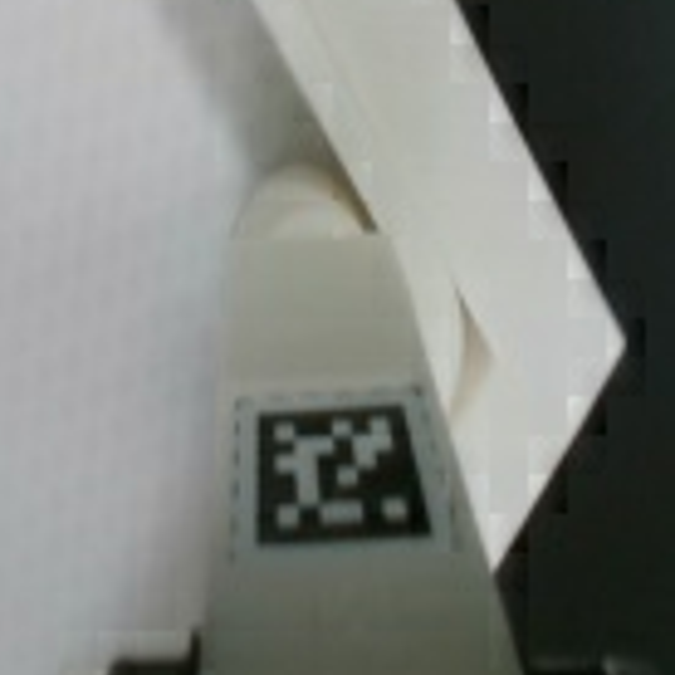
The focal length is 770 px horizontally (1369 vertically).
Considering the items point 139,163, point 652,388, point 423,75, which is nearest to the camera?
point 423,75

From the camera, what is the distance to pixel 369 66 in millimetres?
146

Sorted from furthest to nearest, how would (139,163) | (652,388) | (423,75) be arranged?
(652,388) > (139,163) > (423,75)

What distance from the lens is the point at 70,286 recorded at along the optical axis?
171mm

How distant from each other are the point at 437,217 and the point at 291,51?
0.035 meters

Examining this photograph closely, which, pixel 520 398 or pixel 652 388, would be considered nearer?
pixel 520 398

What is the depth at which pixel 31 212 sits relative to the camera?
6.55 inches

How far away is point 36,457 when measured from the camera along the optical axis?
176 millimetres

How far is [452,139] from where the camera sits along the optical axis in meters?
0.151

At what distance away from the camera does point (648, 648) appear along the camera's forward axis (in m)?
0.213

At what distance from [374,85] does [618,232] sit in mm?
76

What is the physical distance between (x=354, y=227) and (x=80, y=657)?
0.092m

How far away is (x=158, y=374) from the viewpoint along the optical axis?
0.177 meters

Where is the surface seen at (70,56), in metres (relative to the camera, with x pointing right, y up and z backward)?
(-0.057, 0.034, -0.162)

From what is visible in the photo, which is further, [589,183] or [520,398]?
[589,183]

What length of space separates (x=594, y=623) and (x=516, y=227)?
8.2 cm

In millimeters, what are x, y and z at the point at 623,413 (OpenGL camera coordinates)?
(72, -11, -199)

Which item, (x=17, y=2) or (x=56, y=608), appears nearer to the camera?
(x=17, y=2)

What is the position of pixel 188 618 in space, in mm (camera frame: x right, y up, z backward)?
(-37, -39, -189)

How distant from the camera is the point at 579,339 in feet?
0.535

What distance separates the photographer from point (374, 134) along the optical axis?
0.486ft

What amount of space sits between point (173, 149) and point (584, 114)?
95 millimetres
